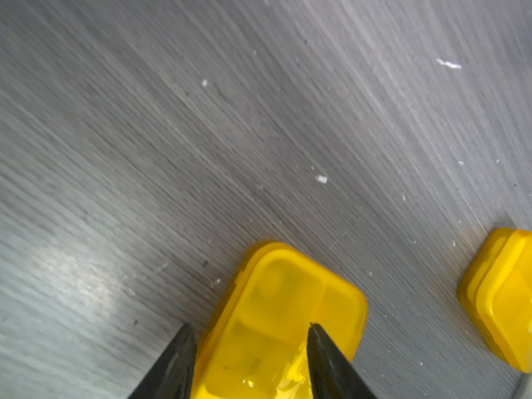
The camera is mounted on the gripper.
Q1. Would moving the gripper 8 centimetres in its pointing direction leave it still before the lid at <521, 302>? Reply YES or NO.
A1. NO.

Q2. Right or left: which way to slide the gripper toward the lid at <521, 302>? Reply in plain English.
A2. The side of the gripper that the lid at <521, 302> is on is the right.

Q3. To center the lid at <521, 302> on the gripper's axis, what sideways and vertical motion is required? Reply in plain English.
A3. Aligning the claw with the lid at <521, 302> in the end effector's frame takes 17.6 centimetres to the right and 3.5 centimetres down.

